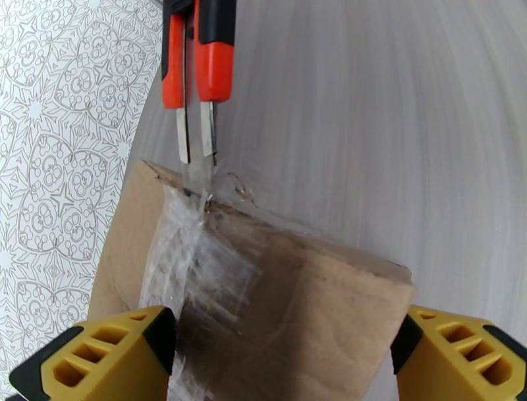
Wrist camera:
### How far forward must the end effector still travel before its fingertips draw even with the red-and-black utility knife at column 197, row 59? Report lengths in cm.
~3.4 cm

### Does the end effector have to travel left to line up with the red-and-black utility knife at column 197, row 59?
yes

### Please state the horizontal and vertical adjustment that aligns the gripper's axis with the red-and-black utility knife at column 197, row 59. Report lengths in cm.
left by 2.8 cm, then up by 8.6 cm

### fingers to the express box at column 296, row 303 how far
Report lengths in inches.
~0.9 in

